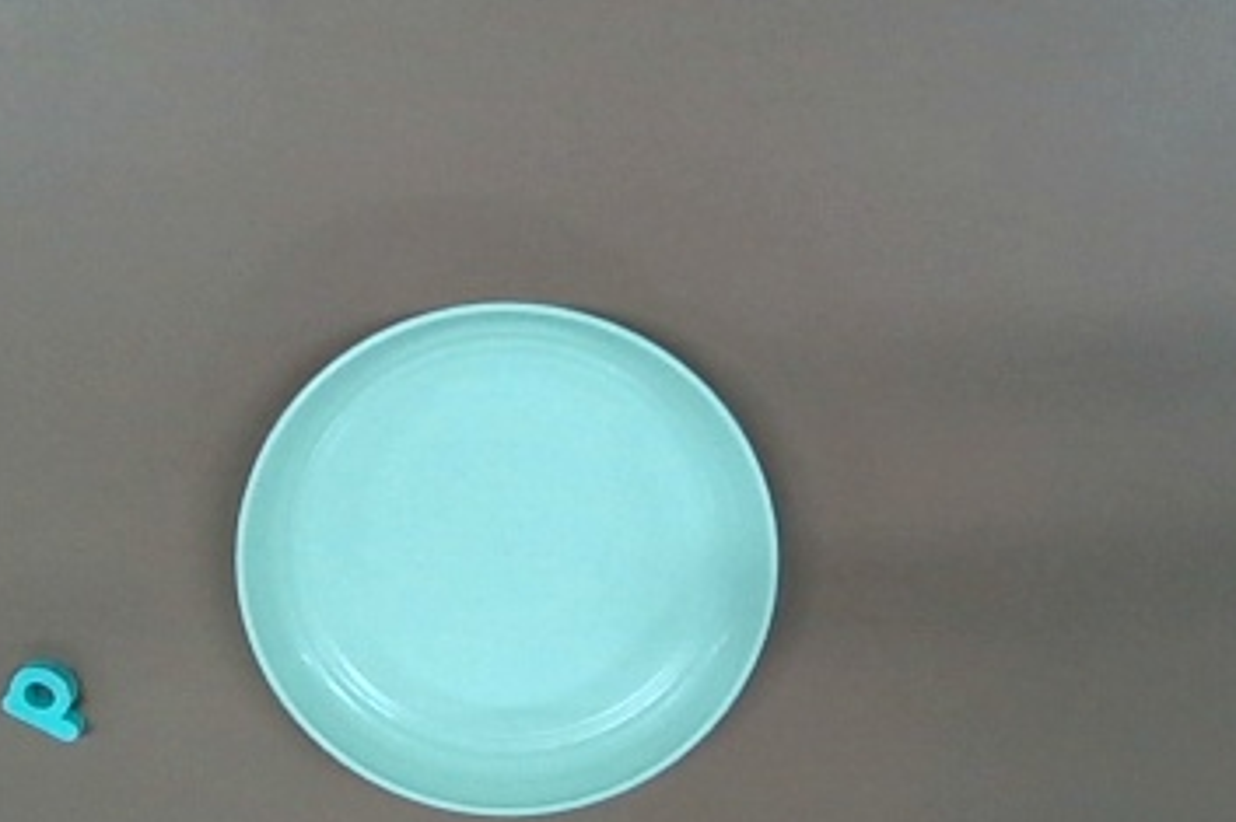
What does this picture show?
It shows an empty light aqua plate and a small teal letter-shaped piece on a plain brownish-grey surface.

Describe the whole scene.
A round, pale turquoise plate sits empty on a plain brownish-grey surface. To its left, near the bottom corner, is a small teal object shaped like a letter with a round hole in it. The rest of the surface is bare.

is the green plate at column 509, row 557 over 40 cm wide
no

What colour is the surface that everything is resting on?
The surface is a brownish grey.

